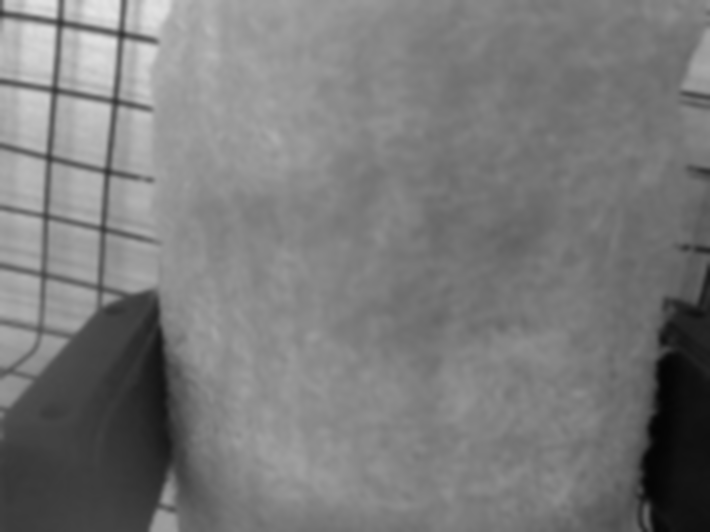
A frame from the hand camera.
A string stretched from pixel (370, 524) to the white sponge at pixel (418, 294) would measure 2.5 centimetres.
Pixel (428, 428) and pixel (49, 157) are 11.3 centimetres apart.
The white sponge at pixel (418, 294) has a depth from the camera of 6.1 centimetres.
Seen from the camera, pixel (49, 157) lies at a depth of 14.4 centimetres.
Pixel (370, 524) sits 6.8 centimetres from the camera.
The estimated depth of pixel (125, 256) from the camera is 14.6 centimetres.
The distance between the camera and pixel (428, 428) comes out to 6.5 centimetres.
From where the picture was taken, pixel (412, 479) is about 6.7 centimetres away.
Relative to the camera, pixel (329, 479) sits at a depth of 6.8 centimetres.
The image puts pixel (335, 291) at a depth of 6.1 centimetres.
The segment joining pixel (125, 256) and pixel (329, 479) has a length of 9.4 centimetres.
